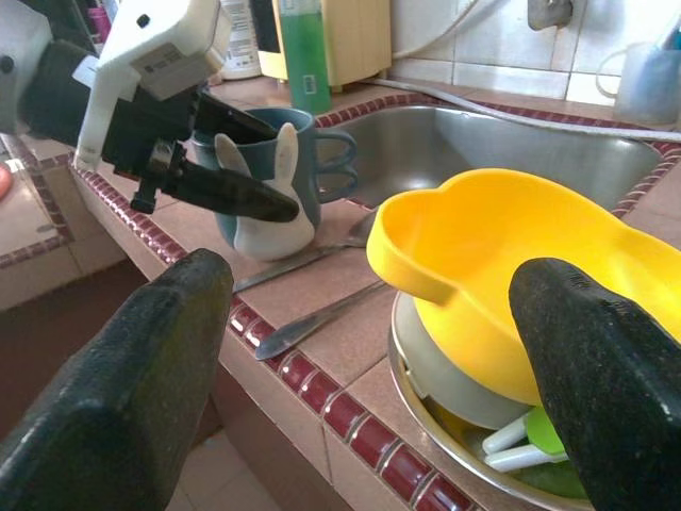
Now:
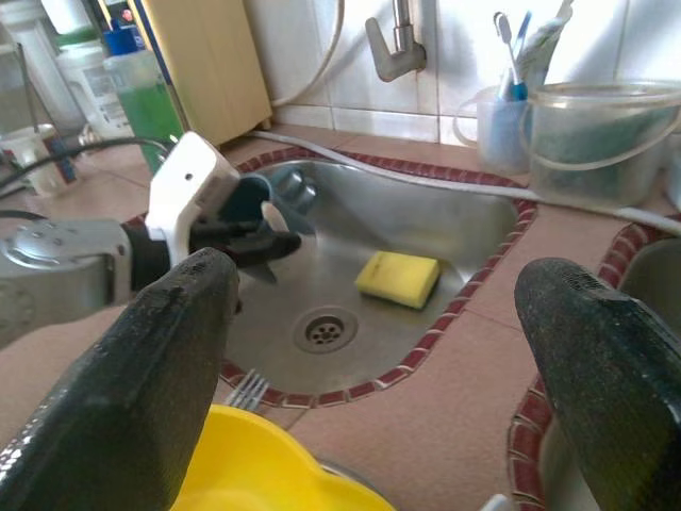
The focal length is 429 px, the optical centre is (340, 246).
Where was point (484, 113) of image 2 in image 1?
[634, 62]
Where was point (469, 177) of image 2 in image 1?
[605, 125]
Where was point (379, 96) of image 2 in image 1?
[511, 51]
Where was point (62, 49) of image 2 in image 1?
out of view
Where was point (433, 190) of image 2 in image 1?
[565, 135]
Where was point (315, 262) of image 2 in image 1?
hidden
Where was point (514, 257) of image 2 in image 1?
[670, 179]
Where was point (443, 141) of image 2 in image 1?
[569, 98]
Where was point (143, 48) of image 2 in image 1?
out of view
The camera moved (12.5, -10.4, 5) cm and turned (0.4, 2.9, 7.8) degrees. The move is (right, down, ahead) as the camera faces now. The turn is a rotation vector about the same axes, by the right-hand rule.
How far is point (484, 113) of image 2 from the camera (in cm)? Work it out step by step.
Same point in image 1: (634, 62)
Lens distortion: small
Without the rotation = (634, 62) rotated by (-0.4, -2.9, -7.8) degrees = (576, 36)
Parallax in x = 576 - 484 = 92 px
Pixels from centre = 576 - 340 = 236 px
Depth = (focal length * move right - pixels from centre * move ahead) / parallax = (429 * 12.5 - 236 * 5) / 92 = (5362.5 - 1180) / 92 = 4182.5 / 92 = 45.5 cm
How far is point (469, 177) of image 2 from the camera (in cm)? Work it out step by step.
Same point in image 1: (605, 125)
Lens distortion: small
Without the rotation = (605, 125) rotated by (-0.4, -2.9, -7.8) degrees = (558, 99)
Parallax in x = 558 - 469 = 89 px
Pixels from centre = 558 - 340 = 218 px
Depth = (focal length * move right - pixels from centre * move ahead) / parallax = (429 * 12.5 - 218 * 5) / 89 = (5362.5 - 1090) / 89 = 4272.5 / 89 = 48.0 cm
